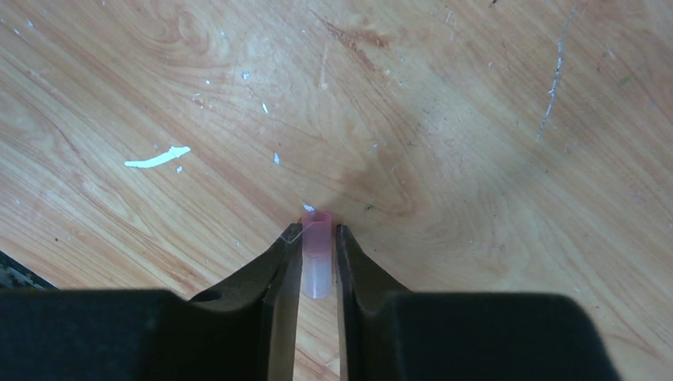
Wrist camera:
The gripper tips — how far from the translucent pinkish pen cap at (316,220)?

0.006 m

